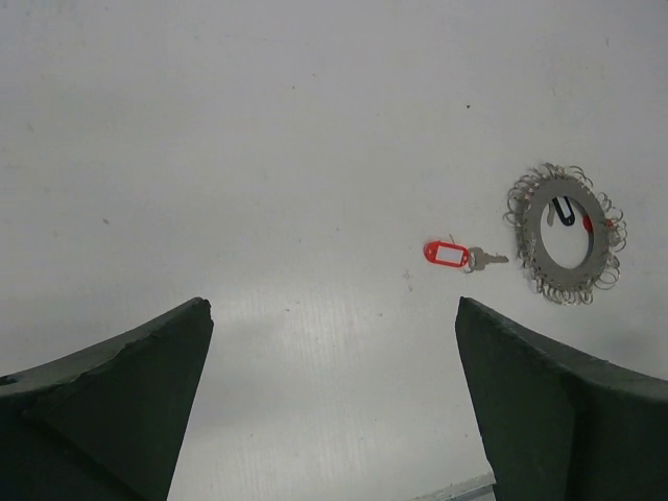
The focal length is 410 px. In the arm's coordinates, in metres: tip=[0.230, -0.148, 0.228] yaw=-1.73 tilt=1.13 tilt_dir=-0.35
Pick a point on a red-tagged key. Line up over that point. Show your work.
Red-tagged key: pixel (439, 253)
Going straight down, the gripper lands at: (245, 326)
Error right in the image ≈ 0.189 m
Error up in the image ≈ 0.077 m
Image right, in the arm's axes = (cos(yaw), sin(yaw)) = (cos(-1.73), sin(-1.73)) = (-0.159, -0.987)
Image up, in the arm's axes = (-sin(yaw), cos(yaw)) = (0.987, -0.159)
Move = error right × image right + error up × image up = 0.189 × (-0.159, -0.987) + 0.077 × (0.987, -0.159) = (0.046, -0.199) m
Target = tip + move = (0.230, -0.148) + (0.046, -0.199) = (0.276, -0.347) m
Distance to move = √(0.046² + (-0.199)²) = 0.204 m
Lined up before the move (within 0.02 m)? 0.204 ≥ 0.02, so no
